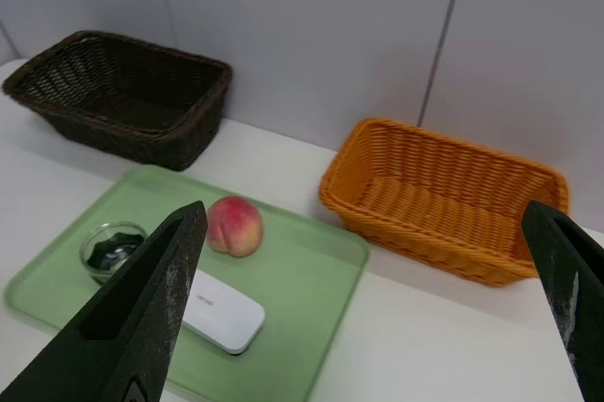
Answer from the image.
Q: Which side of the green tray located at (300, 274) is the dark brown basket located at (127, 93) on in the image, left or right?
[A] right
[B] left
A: [B]
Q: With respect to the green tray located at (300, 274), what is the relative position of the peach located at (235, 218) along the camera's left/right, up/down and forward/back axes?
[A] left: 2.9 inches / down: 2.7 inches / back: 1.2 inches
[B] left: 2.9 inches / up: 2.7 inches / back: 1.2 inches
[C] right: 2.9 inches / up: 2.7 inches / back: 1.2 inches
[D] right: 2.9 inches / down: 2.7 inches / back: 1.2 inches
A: [B]
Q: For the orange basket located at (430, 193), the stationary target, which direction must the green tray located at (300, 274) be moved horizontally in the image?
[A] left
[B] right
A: [B]
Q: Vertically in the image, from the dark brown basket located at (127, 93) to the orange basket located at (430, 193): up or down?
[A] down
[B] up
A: [A]
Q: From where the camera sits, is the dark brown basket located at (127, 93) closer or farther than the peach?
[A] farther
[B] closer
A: [A]
